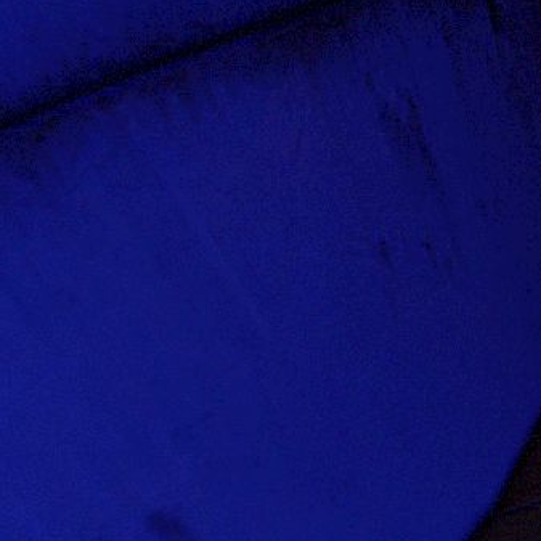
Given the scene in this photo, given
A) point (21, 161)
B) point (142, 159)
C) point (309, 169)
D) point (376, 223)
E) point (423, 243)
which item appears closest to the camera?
point (21, 161)

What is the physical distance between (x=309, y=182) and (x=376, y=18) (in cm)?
43

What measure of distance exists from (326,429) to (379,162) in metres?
0.64

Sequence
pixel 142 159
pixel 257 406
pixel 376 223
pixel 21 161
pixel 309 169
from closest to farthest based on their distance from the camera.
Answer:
pixel 21 161 → pixel 142 159 → pixel 257 406 → pixel 309 169 → pixel 376 223

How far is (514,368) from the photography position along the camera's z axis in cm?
172

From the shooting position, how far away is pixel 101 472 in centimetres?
94

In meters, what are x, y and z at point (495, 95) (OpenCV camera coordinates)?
(0.69, -0.52, 1.63)

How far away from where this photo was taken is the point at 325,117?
3.86ft

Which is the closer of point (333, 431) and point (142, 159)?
point (142, 159)

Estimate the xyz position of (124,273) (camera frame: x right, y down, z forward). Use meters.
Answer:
(-0.26, 0.01, 0.95)

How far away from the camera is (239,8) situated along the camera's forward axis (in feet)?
3.58

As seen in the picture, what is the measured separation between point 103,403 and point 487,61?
57.4 inches

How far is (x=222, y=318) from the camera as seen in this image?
1.02 meters

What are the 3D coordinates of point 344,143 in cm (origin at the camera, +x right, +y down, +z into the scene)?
(17, -27, 120)

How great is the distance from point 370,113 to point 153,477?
93 cm

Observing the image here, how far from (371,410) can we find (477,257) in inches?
21.7

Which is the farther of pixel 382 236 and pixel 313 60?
pixel 382 236

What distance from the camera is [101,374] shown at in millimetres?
936

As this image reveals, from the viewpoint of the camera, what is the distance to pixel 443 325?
1365mm

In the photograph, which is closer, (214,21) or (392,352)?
(214,21)

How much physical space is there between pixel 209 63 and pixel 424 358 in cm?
86

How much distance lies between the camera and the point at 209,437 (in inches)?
39.8

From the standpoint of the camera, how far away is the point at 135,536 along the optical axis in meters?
0.96
